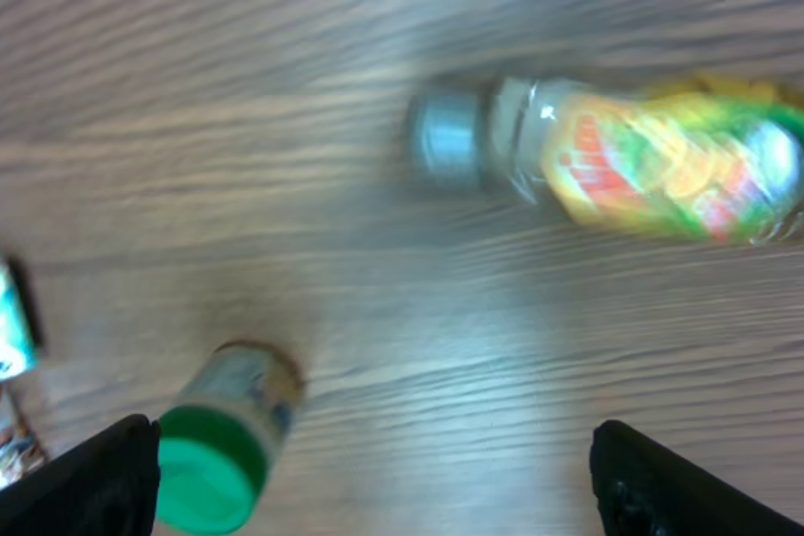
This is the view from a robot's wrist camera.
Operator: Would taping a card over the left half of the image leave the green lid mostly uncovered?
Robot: no
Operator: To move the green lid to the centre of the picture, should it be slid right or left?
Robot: right
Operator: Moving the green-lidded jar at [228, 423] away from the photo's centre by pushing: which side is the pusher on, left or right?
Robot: right
